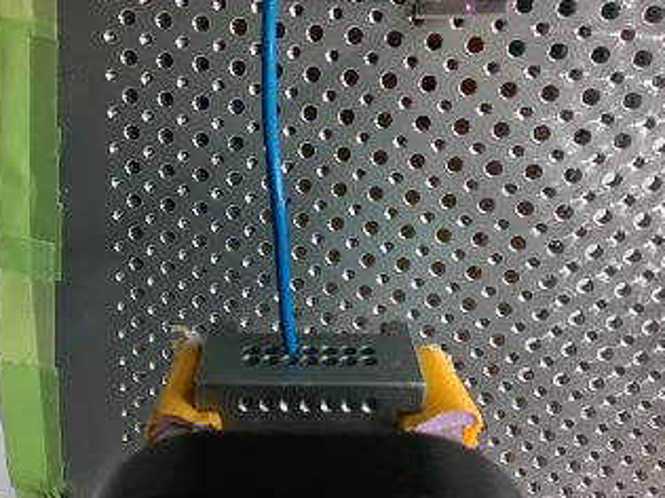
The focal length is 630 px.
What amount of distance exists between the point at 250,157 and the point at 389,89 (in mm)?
84

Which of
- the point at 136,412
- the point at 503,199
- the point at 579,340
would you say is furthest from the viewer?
the point at 136,412

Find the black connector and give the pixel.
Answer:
(307, 370)

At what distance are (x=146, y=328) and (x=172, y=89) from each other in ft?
0.492

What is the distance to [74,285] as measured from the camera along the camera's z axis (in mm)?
394

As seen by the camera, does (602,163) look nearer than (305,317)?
Yes

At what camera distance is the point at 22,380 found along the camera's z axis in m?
0.423

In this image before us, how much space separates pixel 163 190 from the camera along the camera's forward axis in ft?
1.204

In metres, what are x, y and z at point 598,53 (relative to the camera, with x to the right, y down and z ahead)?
(0.130, -0.095, 0.323)

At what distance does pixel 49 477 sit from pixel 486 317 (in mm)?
330

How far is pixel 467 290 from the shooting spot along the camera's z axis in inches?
14.50

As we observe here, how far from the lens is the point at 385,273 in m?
0.370

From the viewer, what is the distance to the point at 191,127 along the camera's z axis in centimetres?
35.3

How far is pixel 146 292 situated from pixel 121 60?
0.137 m

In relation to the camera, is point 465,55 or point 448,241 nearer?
point 465,55

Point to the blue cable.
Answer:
[277,178]

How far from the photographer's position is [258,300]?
1.260 ft

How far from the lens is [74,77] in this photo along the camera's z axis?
35.0 cm

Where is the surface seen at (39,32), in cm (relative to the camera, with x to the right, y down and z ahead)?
(-15.9, -11.8, 34.4)
